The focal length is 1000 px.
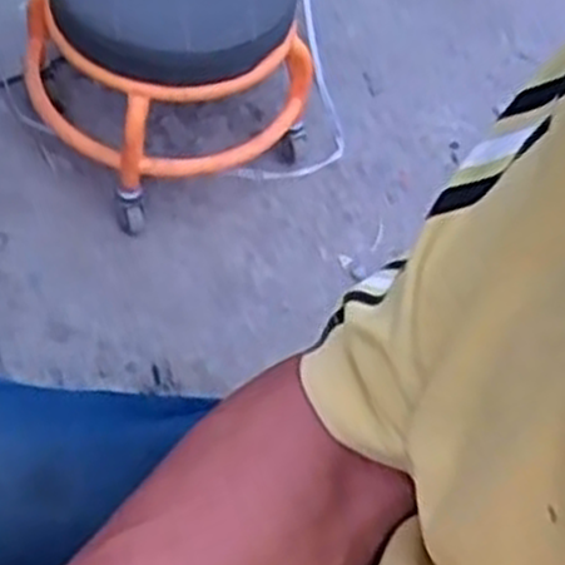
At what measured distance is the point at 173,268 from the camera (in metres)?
1.089

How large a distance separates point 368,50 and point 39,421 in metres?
0.917

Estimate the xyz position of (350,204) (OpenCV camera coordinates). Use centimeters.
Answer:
(7.9, -9.2, 118.4)

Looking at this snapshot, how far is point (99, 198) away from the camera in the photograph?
1.121 meters

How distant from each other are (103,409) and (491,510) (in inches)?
10.47

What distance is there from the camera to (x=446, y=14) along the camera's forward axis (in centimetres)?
138.7

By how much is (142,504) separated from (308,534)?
6.5 cm

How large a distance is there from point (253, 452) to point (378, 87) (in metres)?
0.968

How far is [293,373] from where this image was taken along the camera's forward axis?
0.419m

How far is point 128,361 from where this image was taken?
1029mm

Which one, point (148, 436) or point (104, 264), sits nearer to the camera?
point (148, 436)

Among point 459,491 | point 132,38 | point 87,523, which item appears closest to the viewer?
point 459,491

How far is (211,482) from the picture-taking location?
382 millimetres

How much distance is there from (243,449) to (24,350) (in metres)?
0.656

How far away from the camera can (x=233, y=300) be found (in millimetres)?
1095

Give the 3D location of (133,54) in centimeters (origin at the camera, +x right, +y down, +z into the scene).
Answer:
(-14.5, -22.2, 95.5)

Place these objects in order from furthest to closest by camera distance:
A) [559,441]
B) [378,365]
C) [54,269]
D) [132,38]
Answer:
1. [54,269]
2. [132,38]
3. [378,365]
4. [559,441]

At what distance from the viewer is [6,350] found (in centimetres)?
99.1

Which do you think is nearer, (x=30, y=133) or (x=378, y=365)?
(x=378, y=365)

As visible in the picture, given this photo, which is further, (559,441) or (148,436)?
(148,436)

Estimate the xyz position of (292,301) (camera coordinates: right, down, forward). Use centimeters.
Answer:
(1.0, 2.0, 112.0)

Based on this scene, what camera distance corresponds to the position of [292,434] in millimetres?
398

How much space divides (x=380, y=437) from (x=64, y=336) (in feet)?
2.217
